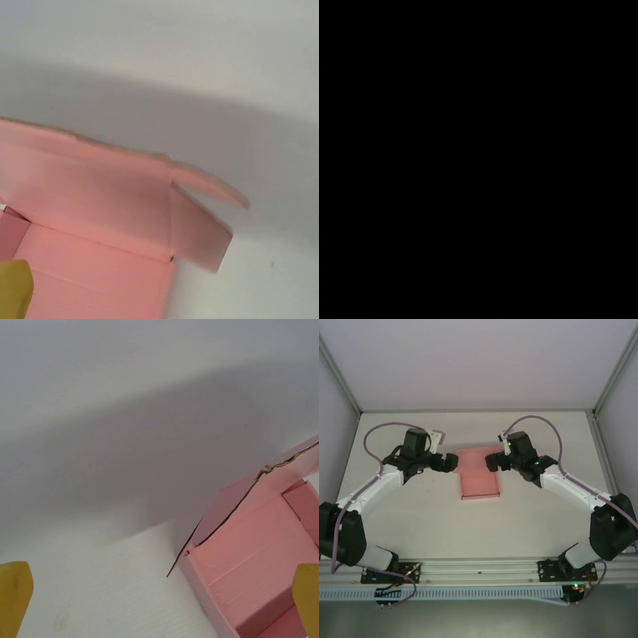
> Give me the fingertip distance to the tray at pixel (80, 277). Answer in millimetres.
About 185 millimetres
